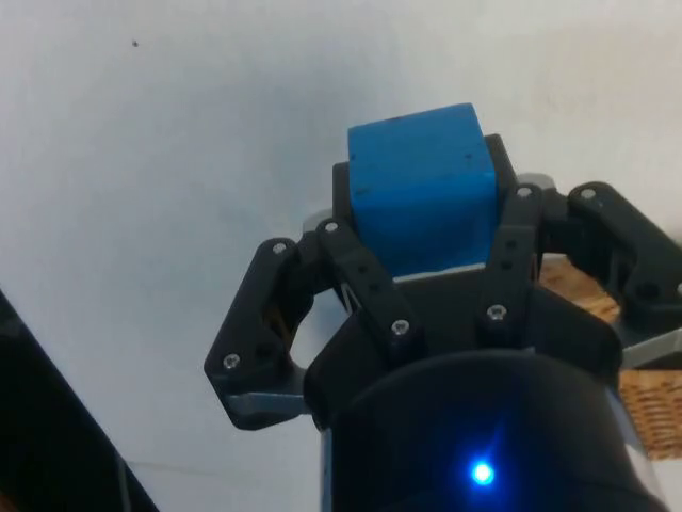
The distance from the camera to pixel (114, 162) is 40.2cm.
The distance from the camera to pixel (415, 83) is 36.4cm.
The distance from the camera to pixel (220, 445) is 60.6cm.
